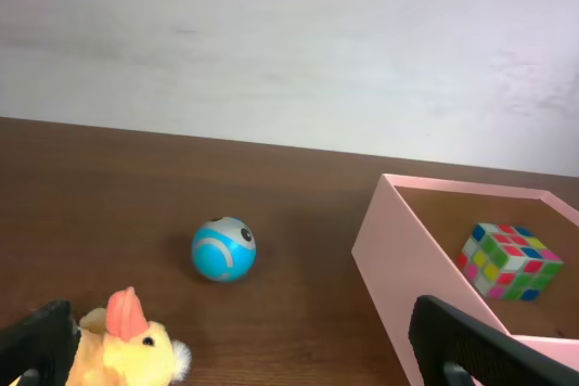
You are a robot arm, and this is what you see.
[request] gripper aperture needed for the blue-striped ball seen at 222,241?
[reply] 55mm.
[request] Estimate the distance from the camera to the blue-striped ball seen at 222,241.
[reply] 298mm.
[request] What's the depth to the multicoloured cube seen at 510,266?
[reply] 337mm.
